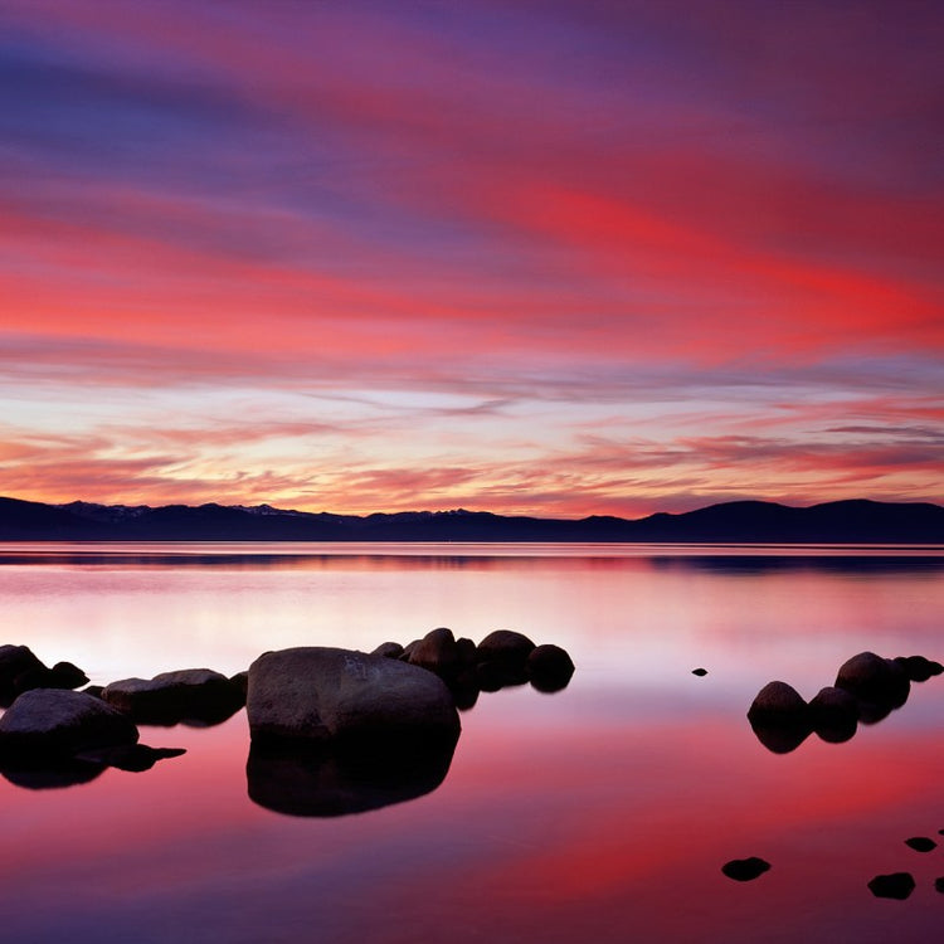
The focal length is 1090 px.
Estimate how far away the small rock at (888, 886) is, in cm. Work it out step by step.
Edges: (867, 886), (915, 886)
Actual size: about 40.6 cm
Apparent size = 915 - 867 = 48 px
Distance = focal length * actual size / apparent size = 1090 * 40.6 / 48 = 922.0 cm
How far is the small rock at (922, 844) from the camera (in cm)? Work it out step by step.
Edges: (904, 843), (936, 843)
Actual size: about 31.0 cm
Apparent size = 936 - 904 = 32 px
Distance = focal length * actual size / apparent size = 1090 * 31.0 / 32 = 1055.9 cm
